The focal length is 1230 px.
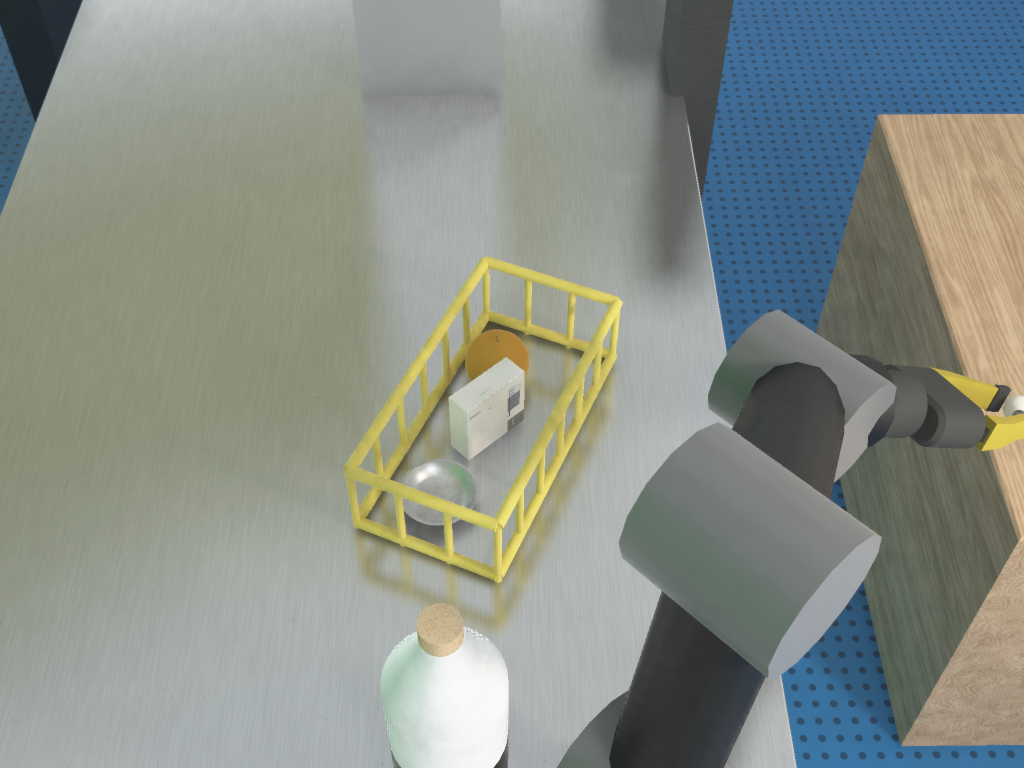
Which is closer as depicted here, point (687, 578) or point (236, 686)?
point (687, 578)

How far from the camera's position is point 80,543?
1193mm

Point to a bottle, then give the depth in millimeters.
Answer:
(446,696), 805 millimeters

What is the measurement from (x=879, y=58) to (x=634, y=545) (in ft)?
8.848

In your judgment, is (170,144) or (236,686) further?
(170,144)

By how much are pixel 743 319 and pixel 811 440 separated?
172.2 centimetres

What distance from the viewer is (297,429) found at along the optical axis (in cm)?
128.5

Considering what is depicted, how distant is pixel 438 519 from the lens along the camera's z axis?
1.207 m

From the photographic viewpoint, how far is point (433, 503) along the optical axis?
1.110 meters

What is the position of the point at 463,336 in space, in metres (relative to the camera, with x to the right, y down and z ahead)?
(-0.053, -0.052, 1.341)

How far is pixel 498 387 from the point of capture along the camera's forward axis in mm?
1220

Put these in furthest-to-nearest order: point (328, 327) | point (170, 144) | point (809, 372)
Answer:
1. point (170, 144)
2. point (328, 327)
3. point (809, 372)

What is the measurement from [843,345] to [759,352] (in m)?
1.289

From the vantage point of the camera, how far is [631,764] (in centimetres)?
86.5

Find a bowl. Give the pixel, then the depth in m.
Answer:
(441, 484), 1.235 m

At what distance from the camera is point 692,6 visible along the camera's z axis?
61.16 inches

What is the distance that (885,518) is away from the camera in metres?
1.994

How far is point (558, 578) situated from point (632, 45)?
34.61 inches

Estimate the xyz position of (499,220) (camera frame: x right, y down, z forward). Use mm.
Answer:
(-15, -199, 1496)
